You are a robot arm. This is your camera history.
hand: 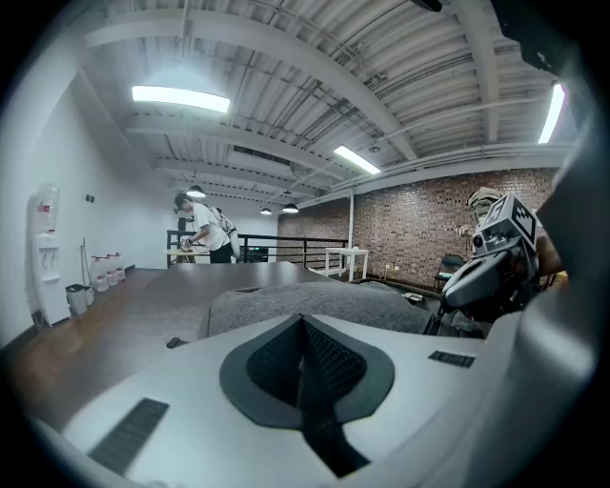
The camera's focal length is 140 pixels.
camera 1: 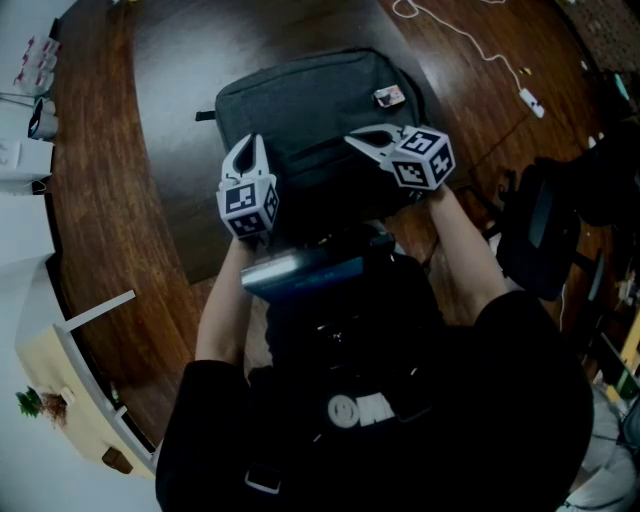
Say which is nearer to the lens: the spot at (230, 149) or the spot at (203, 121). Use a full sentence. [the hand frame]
Looking at the spot at (230, 149) and the spot at (203, 121), the camera sits closer to the spot at (203, 121).

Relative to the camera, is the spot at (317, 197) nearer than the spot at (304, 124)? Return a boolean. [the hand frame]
False

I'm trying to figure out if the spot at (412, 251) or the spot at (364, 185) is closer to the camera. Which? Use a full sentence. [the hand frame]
Measured from the camera, the closer of the spot at (412, 251) and the spot at (364, 185) is the spot at (412, 251).

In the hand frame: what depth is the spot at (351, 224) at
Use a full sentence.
In camera coordinates, the spot at (351, 224) has a depth of 4.29 m.

